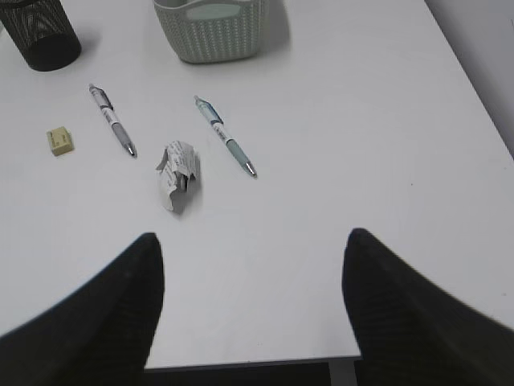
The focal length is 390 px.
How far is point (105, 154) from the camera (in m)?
0.450
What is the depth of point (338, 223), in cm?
38.2
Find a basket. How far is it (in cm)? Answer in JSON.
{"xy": [207, 31], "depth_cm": 49.0}
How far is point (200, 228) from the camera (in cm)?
38.7
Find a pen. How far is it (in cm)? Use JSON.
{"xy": [204, 106], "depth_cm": 48.0}
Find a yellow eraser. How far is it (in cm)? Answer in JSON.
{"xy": [59, 140], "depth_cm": 45.3}
